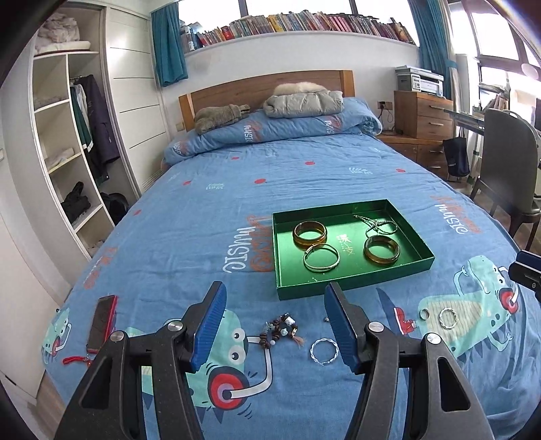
- From the camera, how far is the spot at pixel <139, 203> (mm)? Answer in JSON.
- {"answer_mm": 844}
- How far away from the viewer does the green tray near <351, 284> sit (mm)? Answer in JSON.
- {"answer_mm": 317}
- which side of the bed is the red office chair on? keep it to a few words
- Right side, but the chair is grey
- From the camera's point of view, which is nearer: the spot at pixel <249, 209> or the spot at pixel <417, 262>? Answer in JSON.
- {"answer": "spot at pixel <417, 262>"}
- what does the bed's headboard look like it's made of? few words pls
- Looks like wood
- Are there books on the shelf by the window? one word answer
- Yes
